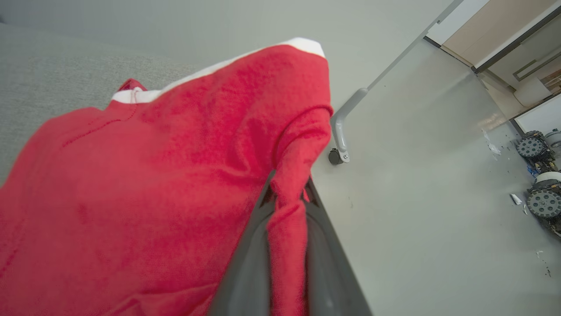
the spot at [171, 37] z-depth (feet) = 1.5
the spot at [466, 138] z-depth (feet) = 5.5
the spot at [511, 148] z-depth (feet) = 7.1
